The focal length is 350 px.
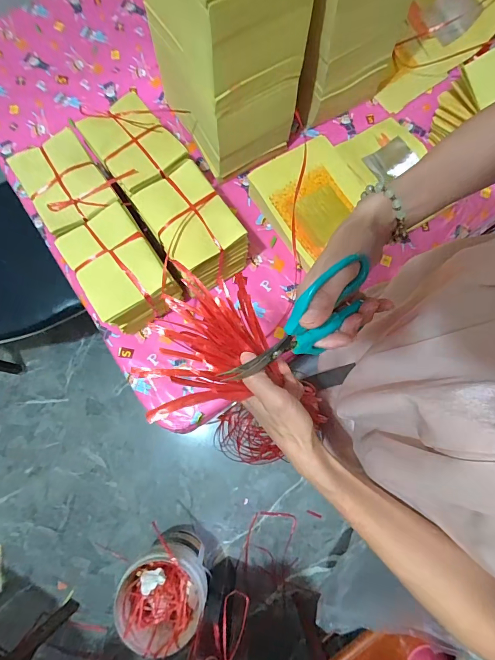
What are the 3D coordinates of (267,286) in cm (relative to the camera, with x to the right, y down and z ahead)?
(3.8, -8.2, 65.0)

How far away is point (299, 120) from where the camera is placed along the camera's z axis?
25.82 inches

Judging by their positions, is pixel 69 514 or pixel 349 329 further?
pixel 69 514

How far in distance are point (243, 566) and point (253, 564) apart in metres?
0.04

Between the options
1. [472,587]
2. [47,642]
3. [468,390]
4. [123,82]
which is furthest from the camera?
[47,642]

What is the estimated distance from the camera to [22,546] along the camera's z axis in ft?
3.97

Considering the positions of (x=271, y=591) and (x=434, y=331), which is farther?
(x=271, y=591)

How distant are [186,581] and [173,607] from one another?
3.18 inches

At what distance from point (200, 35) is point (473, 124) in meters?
0.36

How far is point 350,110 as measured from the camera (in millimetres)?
702

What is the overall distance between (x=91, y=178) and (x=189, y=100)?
0.732 ft

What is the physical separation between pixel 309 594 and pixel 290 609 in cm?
7.8

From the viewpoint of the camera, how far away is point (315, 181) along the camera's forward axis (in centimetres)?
62.3

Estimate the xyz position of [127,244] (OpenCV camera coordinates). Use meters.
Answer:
(-0.183, -0.130, 0.528)

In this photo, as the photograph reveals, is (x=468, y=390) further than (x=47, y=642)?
No

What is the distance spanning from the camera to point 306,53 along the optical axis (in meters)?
0.54

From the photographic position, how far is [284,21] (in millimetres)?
466

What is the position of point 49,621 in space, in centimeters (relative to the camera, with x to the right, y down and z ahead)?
(-61.1, 90.1, 107.0)

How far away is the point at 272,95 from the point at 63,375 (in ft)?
4.01

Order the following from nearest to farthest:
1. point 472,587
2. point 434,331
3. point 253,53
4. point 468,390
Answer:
point 468,390
point 434,331
point 472,587
point 253,53

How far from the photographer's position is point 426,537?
30.3cm

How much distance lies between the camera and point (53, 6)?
0.79 meters

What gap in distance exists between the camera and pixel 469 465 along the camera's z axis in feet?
0.65
